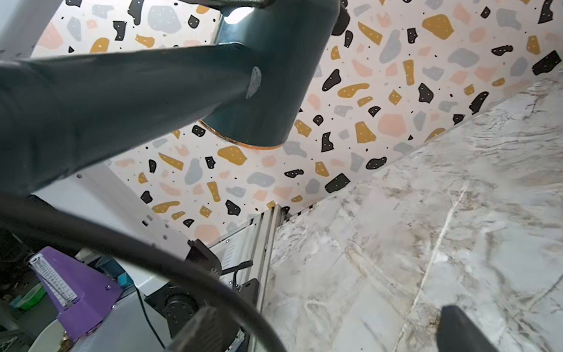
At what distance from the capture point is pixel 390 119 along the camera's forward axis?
2.181 ft

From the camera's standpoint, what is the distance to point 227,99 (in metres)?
0.181

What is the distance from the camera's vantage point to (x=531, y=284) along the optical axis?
11.77 inches

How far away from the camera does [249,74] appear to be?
0.624 feet

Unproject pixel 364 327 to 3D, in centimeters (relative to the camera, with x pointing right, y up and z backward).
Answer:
(10.0, -16.4, -39.2)

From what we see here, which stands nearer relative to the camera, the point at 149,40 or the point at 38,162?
the point at 38,162

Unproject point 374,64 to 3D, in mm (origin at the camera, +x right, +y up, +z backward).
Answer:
(192, 213, -622)

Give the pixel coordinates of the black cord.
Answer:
[123, 246]

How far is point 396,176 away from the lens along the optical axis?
0.573 meters

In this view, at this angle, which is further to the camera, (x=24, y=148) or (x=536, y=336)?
(x=536, y=336)

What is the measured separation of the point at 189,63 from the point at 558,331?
34.5 cm

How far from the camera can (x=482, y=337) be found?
77 mm

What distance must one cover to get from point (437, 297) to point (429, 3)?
49.5cm

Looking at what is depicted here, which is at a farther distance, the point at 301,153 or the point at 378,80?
the point at 301,153

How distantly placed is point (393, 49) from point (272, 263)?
1.469ft

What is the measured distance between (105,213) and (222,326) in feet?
0.683

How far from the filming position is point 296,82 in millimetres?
204

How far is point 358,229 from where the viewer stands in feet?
1.735
